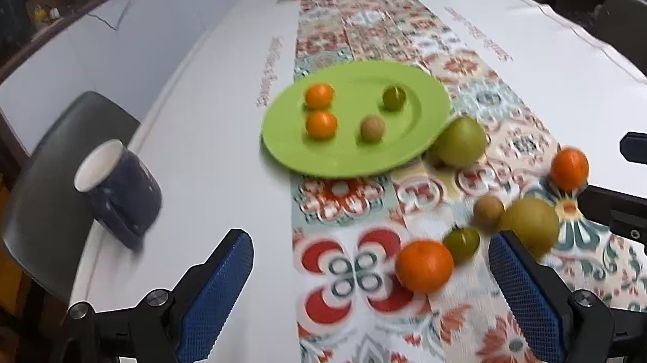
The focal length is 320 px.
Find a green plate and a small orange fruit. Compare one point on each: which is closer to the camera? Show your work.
Green plate: pixel (358, 82), depth ~ 42.8 cm
Small orange fruit: pixel (321, 124), depth ~ 33.7 cm
Compare the depths: 33.7 < 42.8
Closer to the camera: small orange fruit
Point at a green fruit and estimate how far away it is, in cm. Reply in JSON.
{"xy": [530, 218], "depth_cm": 20.1}
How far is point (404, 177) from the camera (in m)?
0.304
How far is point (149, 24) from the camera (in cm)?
113.3
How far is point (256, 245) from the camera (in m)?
0.264
